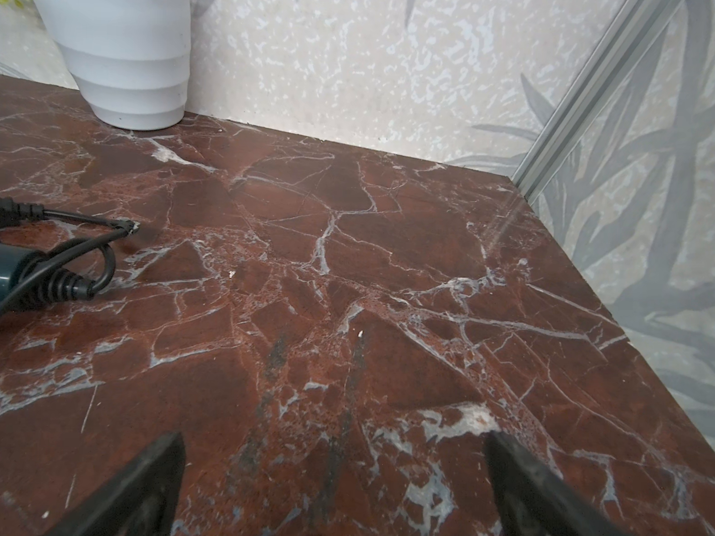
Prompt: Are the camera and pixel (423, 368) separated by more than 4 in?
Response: Yes

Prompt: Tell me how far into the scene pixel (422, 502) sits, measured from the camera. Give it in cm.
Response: Close to 15.8 cm.

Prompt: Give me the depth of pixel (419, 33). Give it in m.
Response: It's roughly 0.370 m from the lens.

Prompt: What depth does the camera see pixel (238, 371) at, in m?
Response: Roughly 0.173 m.

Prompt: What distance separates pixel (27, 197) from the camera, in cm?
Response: About 21.4 cm.

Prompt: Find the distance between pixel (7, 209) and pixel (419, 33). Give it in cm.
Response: The distance is about 41.9 cm.

